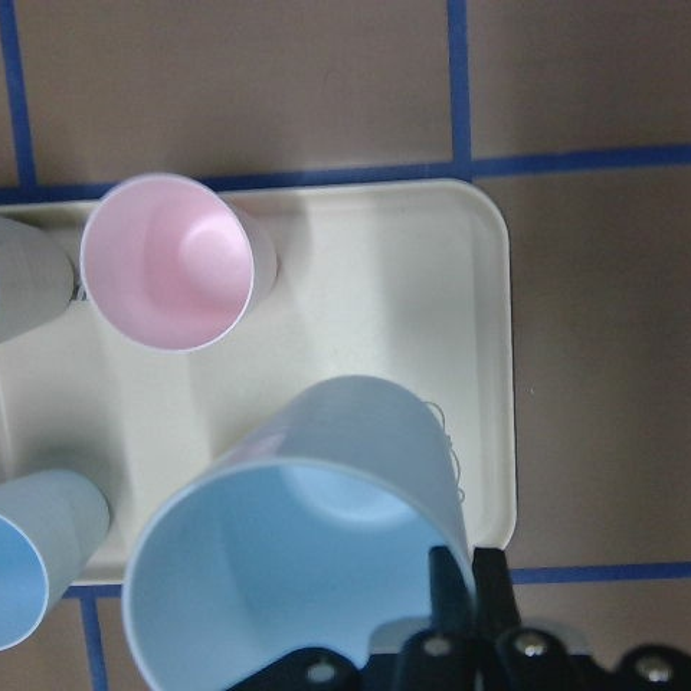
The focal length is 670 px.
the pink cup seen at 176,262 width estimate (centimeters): 10
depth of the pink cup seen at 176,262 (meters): 0.37
